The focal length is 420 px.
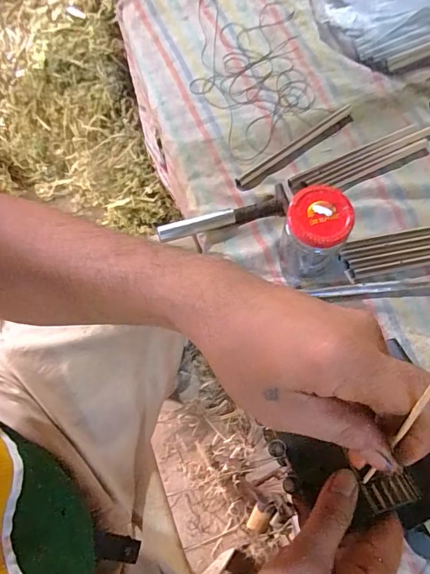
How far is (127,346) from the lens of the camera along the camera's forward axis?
0.509 m

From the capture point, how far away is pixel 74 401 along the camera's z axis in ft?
1.572

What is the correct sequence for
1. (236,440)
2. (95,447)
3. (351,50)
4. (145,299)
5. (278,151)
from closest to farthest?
(145,299) → (95,447) → (278,151) → (351,50) → (236,440)

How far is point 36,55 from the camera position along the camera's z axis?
1.152 meters

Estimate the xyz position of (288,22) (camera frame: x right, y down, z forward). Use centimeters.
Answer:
(10.7, -36.2, 63.7)

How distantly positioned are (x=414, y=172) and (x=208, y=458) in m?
0.694

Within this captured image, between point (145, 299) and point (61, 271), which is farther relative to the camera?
point (61, 271)

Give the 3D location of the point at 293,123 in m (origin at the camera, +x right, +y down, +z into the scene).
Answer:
(0.105, -0.207, 0.576)

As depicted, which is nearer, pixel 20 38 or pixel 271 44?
pixel 271 44

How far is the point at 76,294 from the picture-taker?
0.266 meters

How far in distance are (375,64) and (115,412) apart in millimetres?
576

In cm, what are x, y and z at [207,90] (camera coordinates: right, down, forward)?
(-0.7, -25.1, 59.7)

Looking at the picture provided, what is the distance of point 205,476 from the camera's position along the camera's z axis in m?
0.890

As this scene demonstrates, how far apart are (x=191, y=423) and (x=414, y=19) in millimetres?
810

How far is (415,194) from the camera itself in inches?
20.69

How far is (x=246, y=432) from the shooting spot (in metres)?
0.904

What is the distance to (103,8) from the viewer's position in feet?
3.725

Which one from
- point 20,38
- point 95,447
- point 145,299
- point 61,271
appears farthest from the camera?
point 20,38

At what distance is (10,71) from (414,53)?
1.024 metres

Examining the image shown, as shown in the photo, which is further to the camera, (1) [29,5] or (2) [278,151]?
(1) [29,5]

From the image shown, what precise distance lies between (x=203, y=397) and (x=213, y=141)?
1.930 feet

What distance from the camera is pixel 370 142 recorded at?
0.553 m

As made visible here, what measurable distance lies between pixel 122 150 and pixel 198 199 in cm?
58.9
